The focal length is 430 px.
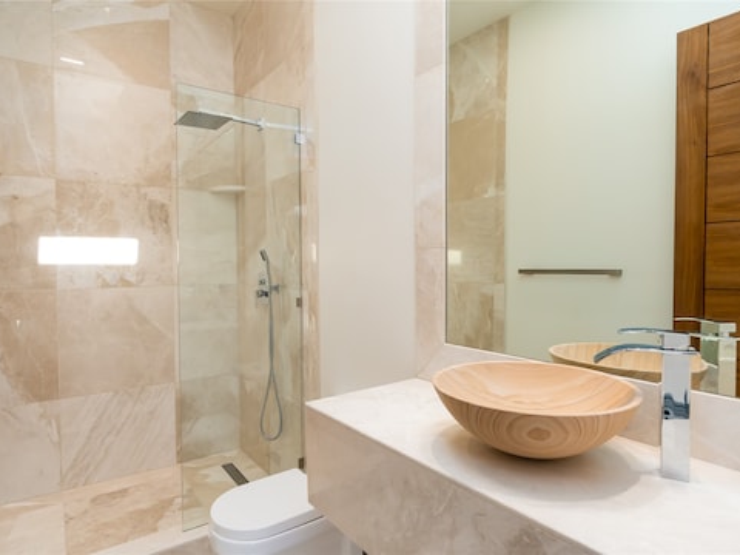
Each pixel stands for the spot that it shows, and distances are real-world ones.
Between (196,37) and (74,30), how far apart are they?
2.08 feet

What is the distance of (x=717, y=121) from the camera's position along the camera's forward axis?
895 mm

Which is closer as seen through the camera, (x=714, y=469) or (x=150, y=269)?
(x=714, y=469)

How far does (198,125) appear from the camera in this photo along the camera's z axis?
1890 mm

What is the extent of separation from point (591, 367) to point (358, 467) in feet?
2.03

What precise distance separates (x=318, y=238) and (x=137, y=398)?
157 centimetres

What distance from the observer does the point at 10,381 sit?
2101 millimetres

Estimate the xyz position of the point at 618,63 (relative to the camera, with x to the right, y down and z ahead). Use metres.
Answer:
(0.60, -0.52, 1.05)

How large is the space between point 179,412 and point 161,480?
14.4 inches

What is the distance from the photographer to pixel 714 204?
0.90 m

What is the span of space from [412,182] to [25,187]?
2.00 meters

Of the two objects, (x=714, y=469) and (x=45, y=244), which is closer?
(x=714, y=469)

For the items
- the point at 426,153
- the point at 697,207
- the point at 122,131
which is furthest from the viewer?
the point at 122,131

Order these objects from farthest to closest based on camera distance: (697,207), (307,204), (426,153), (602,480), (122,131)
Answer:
(122,131), (307,204), (426,153), (697,207), (602,480)

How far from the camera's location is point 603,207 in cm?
108

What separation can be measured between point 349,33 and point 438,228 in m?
0.85

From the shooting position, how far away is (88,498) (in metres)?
2.15

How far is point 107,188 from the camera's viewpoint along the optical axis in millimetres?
2320

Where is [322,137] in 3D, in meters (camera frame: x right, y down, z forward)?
(-0.19, -0.56, 1.71)

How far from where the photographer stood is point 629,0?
1.03 meters

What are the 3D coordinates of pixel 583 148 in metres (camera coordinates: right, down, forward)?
(0.55, -0.33, 1.12)

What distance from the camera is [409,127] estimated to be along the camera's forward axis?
1.51m

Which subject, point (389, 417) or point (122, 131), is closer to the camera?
point (389, 417)
